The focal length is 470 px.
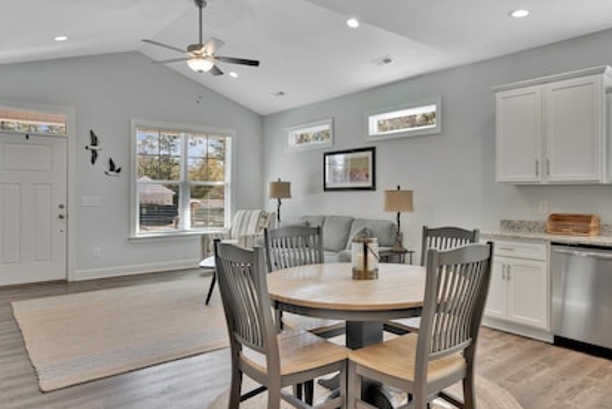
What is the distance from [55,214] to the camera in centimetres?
667

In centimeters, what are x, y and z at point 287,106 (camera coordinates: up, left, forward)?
(162, 28, 767)

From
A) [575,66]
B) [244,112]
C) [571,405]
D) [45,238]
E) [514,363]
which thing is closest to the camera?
[571,405]

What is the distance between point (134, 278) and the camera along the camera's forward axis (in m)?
6.85

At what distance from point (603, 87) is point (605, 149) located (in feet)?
1.65

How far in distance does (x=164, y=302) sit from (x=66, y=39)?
125 inches

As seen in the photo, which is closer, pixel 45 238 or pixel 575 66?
pixel 575 66

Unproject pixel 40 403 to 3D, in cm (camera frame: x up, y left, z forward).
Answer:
(-114, 151, 298)

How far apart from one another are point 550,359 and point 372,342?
1675 mm

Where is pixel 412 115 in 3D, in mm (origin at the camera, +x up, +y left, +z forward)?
(1111, -1329, 5618)

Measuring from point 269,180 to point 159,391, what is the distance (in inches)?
216

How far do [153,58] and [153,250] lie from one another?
9.43ft

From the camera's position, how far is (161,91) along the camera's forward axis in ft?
24.1

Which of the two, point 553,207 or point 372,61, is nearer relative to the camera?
point 553,207

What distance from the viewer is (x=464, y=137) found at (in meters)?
4.92

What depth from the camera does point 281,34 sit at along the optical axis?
17.6 feet

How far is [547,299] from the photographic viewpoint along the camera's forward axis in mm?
3618

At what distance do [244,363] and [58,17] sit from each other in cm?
405

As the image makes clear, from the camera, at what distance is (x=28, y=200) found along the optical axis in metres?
6.50

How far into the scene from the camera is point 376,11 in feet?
11.5

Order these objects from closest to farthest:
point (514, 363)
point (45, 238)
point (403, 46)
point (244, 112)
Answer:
point (514, 363)
point (403, 46)
point (45, 238)
point (244, 112)

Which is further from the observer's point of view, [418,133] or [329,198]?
[329,198]

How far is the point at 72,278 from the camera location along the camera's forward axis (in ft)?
22.3
